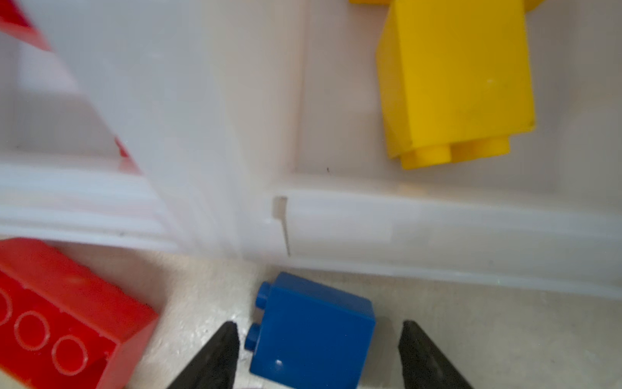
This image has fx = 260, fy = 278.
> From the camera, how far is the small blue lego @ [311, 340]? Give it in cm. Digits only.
9.3
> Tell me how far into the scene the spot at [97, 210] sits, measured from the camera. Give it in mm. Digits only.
73
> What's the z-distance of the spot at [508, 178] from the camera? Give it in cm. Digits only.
9.5
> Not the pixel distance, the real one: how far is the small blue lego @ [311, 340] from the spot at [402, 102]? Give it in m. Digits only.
0.080
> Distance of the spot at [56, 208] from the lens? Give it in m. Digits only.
0.074
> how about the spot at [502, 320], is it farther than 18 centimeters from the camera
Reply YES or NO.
NO
